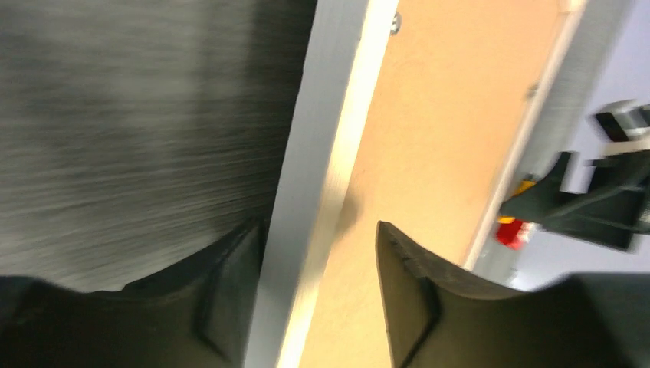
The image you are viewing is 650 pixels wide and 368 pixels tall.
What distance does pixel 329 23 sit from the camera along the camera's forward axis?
10.5cm

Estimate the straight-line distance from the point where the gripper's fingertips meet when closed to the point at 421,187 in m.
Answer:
0.118

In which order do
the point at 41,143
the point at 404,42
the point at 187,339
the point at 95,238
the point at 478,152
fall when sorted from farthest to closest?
the point at 478,152, the point at 404,42, the point at 95,238, the point at 41,143, the point at 187,339

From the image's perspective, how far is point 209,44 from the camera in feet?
0.390

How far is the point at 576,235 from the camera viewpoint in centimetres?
32.7

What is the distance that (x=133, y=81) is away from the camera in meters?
0.107

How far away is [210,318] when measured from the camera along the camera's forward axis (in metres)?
0.080

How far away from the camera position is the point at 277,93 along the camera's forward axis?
0.482 feet

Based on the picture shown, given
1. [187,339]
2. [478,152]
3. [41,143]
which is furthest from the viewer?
[478,152]

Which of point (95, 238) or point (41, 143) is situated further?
point (95, 238)

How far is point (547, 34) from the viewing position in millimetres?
323

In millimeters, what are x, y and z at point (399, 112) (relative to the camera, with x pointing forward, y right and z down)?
(187, 42, -42)

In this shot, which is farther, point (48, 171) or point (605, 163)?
point (605, 163)

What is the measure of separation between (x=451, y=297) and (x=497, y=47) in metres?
0.252

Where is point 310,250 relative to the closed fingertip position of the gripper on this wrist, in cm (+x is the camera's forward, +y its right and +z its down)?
(-2.7, -0.3, 0.6)

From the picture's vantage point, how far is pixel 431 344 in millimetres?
71

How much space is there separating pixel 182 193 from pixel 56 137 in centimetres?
4.6

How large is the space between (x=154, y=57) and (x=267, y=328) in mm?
110

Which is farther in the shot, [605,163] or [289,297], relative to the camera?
[605,163]

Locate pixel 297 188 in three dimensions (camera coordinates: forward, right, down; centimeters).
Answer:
(12.0, -1.0, 0.1)

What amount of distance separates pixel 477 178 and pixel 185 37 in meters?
0.294

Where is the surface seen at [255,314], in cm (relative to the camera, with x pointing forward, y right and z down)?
(14.0, -2.9, 5.4)

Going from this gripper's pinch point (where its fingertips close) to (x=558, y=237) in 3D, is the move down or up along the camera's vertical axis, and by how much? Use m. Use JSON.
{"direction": "down", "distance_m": 0.091}

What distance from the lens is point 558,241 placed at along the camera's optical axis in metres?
0.700

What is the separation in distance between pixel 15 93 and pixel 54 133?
0.53 inches

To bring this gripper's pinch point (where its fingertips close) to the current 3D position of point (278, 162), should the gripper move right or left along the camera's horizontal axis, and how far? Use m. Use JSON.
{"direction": "left", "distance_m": 0.020}

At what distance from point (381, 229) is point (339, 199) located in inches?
0.87
